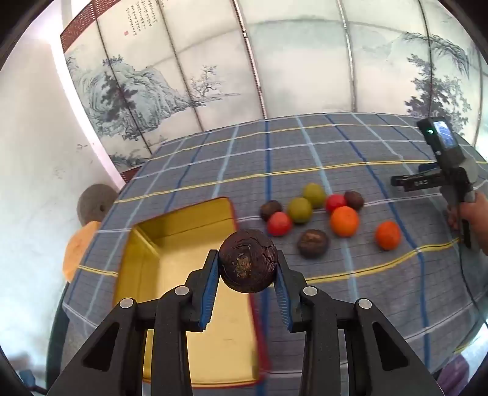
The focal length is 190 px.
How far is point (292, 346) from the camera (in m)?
0.148
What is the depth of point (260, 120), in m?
0.607
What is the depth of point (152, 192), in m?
0.432
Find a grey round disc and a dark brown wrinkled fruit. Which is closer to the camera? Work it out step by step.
Grey round disc: at (95, 201), depth ≈ 122.6 cm
Dark brown wrinkled fruit: at (248, 255), depth ≈ 10.3 cm
Depths: 10.3 < 122.6
Closer: dark brown wrinkled fruit
